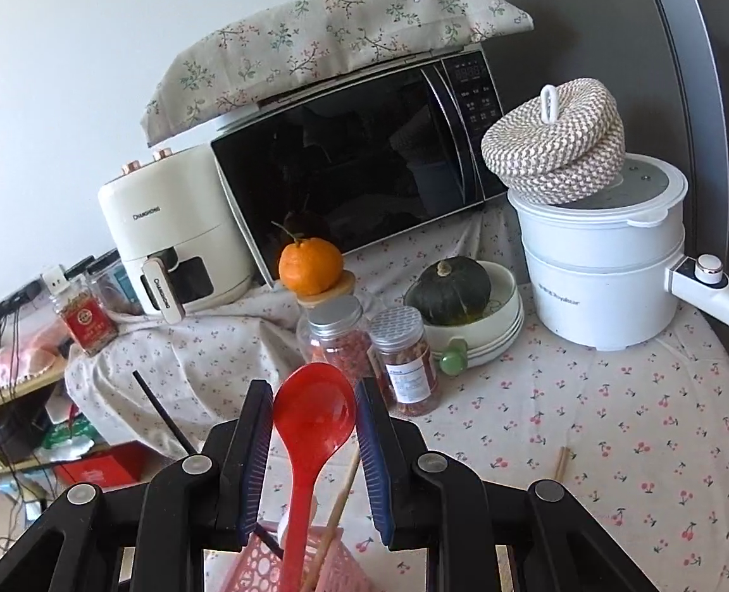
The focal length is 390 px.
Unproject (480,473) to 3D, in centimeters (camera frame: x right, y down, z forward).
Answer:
(11.8, 17.2, 34.4)

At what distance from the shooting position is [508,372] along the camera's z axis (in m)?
0.446

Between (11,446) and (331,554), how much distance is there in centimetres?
109.0

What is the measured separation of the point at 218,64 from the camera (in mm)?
433

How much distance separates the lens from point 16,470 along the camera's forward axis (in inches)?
28.57

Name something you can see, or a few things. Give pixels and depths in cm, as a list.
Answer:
- red spoon (311,441): 11.6 cm
- white pot (611,264): 34.2 cm
- microwave (364,169): 56.2 cm

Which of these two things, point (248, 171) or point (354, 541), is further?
point (248, 171)

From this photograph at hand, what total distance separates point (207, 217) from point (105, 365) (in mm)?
357

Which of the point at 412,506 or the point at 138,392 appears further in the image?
the point at 138,392

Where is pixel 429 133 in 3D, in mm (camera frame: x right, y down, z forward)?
(104, -247, 555)

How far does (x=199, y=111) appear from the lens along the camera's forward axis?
436 mm

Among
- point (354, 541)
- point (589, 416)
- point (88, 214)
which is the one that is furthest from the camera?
point (88, 214)

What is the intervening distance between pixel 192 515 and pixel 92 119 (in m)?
0.974

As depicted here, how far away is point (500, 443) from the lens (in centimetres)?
36.6

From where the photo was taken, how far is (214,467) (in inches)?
2.91

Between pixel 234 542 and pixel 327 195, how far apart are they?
54.4cm

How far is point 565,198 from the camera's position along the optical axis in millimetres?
355

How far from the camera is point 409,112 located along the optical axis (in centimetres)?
53.4
